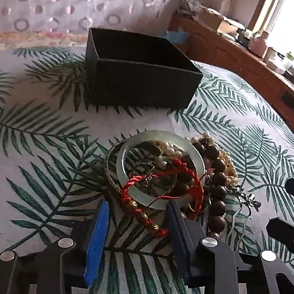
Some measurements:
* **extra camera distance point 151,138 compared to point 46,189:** 3.8 cm
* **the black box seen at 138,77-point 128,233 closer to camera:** Point 128,233
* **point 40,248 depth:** 10.4 cm
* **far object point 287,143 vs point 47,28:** Point 47,28
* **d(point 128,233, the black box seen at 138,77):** 15.1 cm
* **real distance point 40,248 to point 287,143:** 40.1 cm
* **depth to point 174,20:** 189.7 cm
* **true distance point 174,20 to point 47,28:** 135.3 cm
